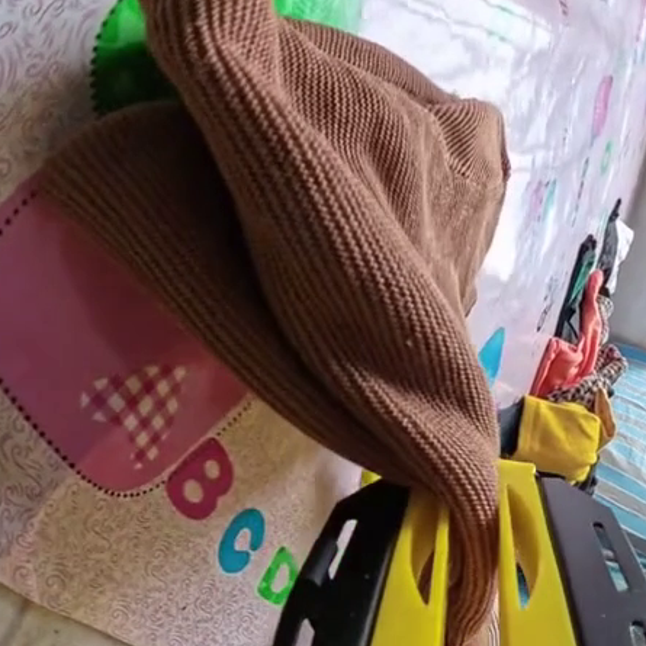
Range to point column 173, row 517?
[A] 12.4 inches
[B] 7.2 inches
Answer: B
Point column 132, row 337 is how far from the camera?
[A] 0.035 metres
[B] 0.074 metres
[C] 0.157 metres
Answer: C
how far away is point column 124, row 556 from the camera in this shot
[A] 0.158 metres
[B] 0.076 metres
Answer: A
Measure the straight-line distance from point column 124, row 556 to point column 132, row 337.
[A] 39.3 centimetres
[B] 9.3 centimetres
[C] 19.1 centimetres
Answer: B
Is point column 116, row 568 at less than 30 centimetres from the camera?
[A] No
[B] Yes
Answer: B
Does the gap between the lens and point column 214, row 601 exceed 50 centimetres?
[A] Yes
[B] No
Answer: B
